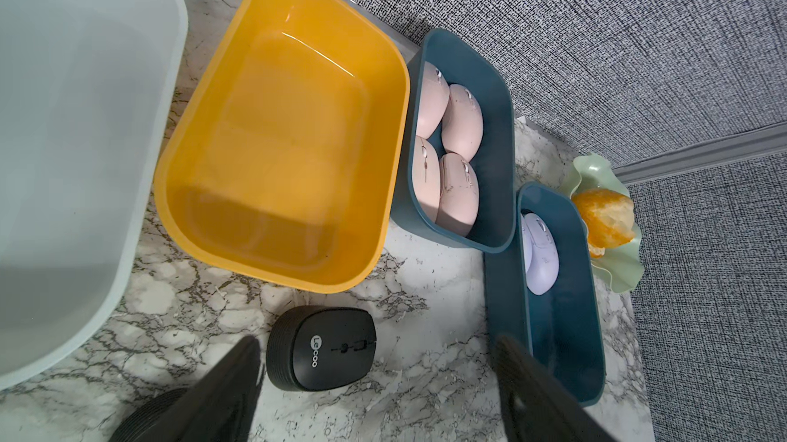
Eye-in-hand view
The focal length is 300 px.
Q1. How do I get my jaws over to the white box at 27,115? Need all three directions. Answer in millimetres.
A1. 223 to the left, 36 up, 129 forward

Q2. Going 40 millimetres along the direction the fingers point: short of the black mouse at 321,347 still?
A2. yep

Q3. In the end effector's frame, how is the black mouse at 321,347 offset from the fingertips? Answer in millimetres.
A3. 38 to the left, 123 down, 88 forward

